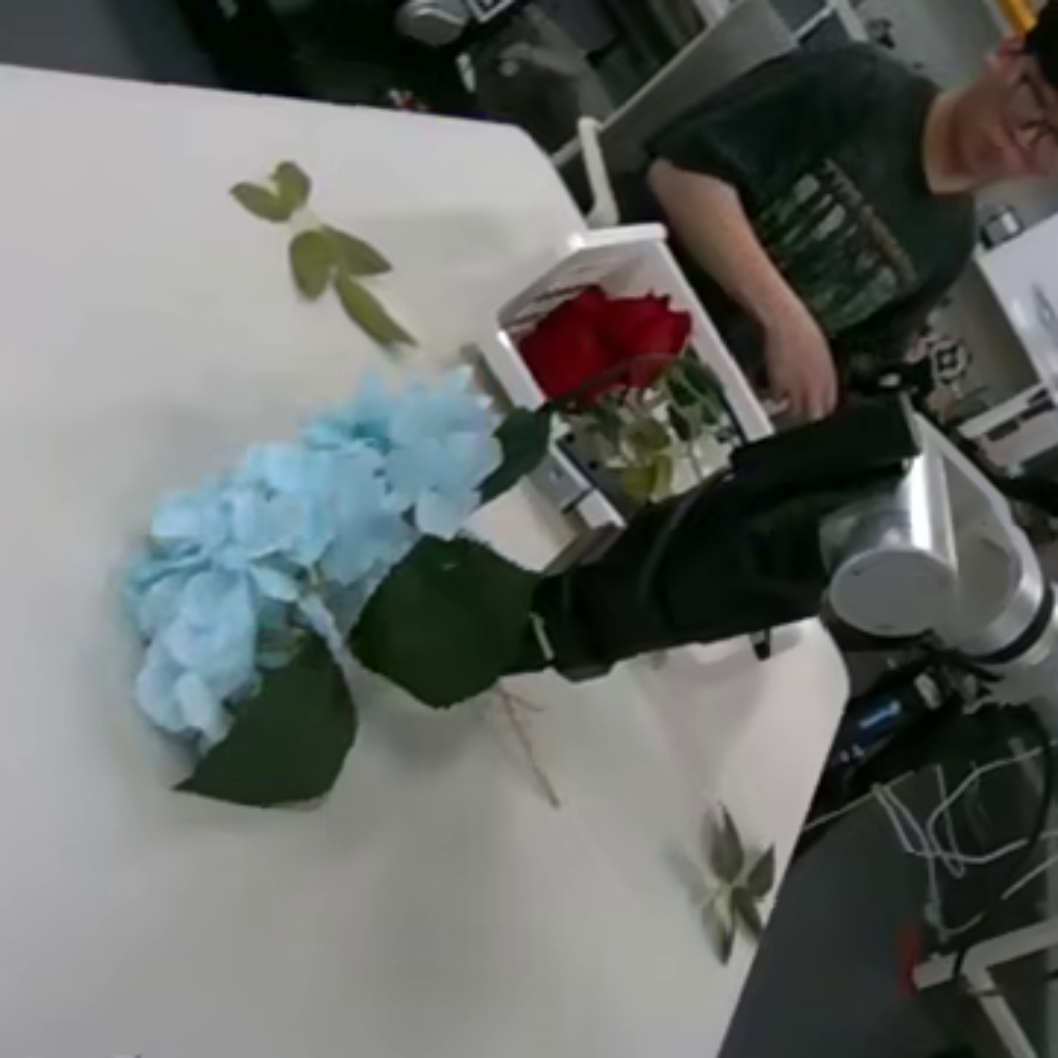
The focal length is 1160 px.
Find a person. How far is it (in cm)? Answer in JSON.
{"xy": [862, 186], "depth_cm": 150.0}
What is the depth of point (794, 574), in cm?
59.1
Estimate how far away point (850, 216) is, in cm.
151.1
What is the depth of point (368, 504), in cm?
57.3
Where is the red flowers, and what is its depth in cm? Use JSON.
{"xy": [612, 339], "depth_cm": 94.4}
